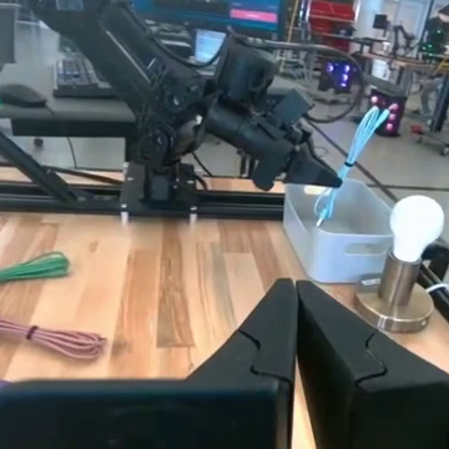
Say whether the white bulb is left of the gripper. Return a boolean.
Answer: false
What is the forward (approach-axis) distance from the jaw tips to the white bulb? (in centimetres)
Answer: approximately 33 centimeters
